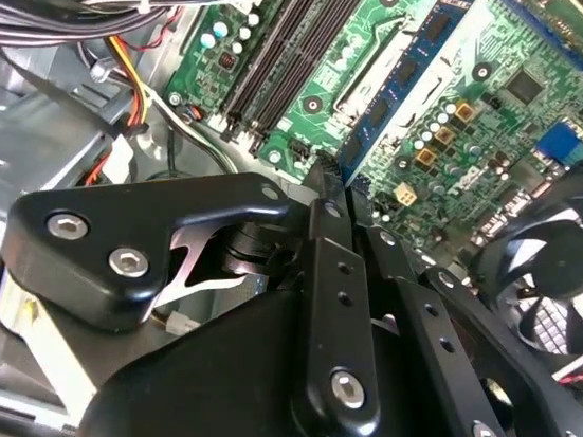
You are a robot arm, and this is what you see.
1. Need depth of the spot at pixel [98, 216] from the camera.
Approx. 3.1 in.
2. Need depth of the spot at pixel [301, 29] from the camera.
Approx. 9.2 in.
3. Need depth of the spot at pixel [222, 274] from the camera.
Approx. 4.3 in.
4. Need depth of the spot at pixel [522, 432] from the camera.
Approx. 3.3 in.
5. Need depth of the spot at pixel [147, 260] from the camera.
Approx. 2.9 in.
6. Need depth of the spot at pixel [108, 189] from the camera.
Approx. 3.4 in.
